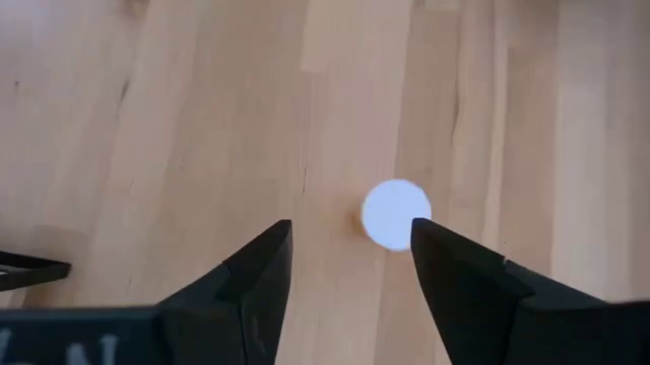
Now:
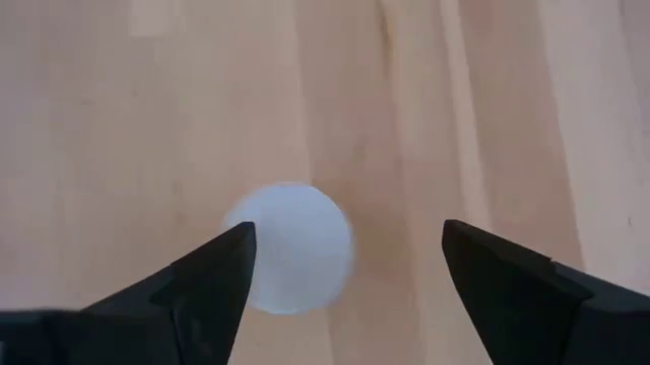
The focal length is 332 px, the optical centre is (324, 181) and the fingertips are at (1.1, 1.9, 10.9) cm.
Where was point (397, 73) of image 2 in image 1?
[458, 136]
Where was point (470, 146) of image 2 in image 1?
[494, 195]
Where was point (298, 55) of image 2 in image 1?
[397, 107]
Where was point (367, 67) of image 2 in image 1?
[440, 127]
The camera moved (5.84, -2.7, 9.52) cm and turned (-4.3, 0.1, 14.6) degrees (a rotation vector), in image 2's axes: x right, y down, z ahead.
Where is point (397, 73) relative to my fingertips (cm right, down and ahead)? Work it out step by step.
Match in image 1: (458, 136)
Lens distortion: small
Without the rotation = (458, 136) rotated by (4.3, -0.1, -14.6) degrees = (440, 78)
Disparity in x = 440 - 397 = 43 px
Pixels from centre = 440 - 324 = 116 px
Depth = (focal length * move right - pixels from centre * move ahead) / disparity = (332 * 5.84 - 116 * 9.52) / 43 = (1938.88 - 1104.32) / 43 = 834.56 / 43 = 19.4 cm
Right of the camera = (x - centre x) * depth / focal length = (397 - 324) * 19.4 / 332 = 4.3 cm
Down from the camera = (y - centre y) * depth / focal length = (73 - 181) * 19.4 / 332 = -6.3 cm
Offset = (right, down, depth) - fingertips = (4.3, -6.3, 19.4) - (1.1, 1.9, 10.9) = (3.2, -8.2, 8.5) cm
Between the fingers? no
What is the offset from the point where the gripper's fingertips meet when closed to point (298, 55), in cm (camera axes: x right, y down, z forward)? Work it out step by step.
Match in image 1: (397, 107)
Lens distortion: small
Without the rotation = (397, 107) rotated by (4.3, -0.1, -14.6) degrees = (373, 64)
Disparity in x = 373 - 298 = 75 px
Pixels from centre = 373 - 324 = 49 px
Depth = (focal length * move right - pixels from centre * move ahead) / disparity = (332 * 5.84 - 49 * 9.52) / 75 = (1938.88 - 466.48) / 75 = 1472.4 / 75 = 19.6 cm
Right of the camera = (x - centre x) * depth / focal length = (298 - 324) * 19.6 / 332 = -1.5 cm
Down from the camera = (y - centre y) * depth / focal length = (55 - 181) * 19.6 / 332 = -7.4 cm
Offset = (right, down, depth) - fingertips = (-1.5, -7.4, 19.6) - (1.1, 1.9, 10.9) = (-2.6, -9.3, 8.7) cm
Between the fingers? no
